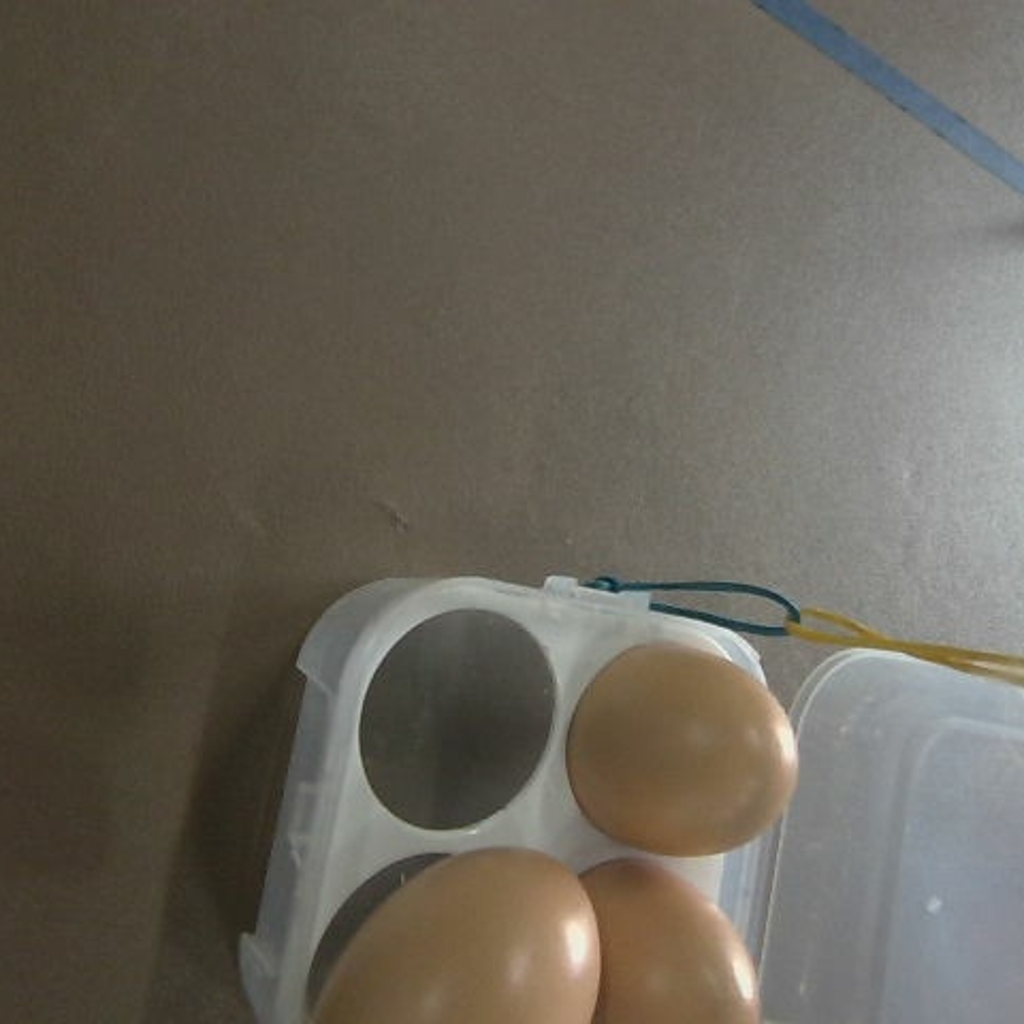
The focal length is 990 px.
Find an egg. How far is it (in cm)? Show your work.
Pixel: (681, 752)
Edge pixels: (568, 749), (794, 749)
Apparent span = 794 - 568 = 226 px
Actual span ~ 4.5 cm
Distance = focal length * actual span / apparent span = 990 * 4.5 / 226 = 19.7 cm
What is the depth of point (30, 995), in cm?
17.9
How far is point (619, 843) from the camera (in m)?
0.210
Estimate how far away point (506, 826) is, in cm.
19.9
